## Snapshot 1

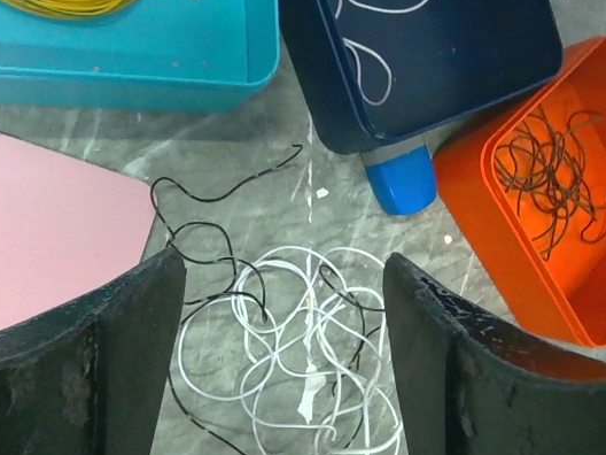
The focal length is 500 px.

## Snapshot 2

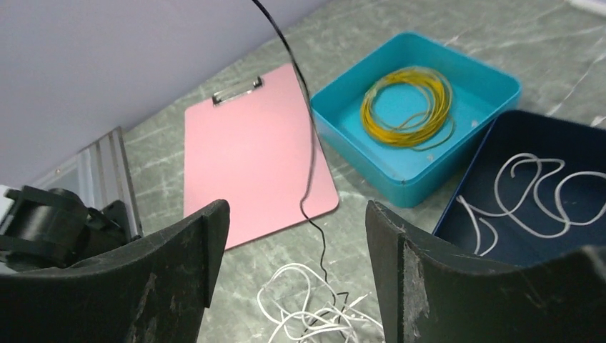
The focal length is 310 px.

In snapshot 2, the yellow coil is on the right.
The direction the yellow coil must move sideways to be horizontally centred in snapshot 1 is right.
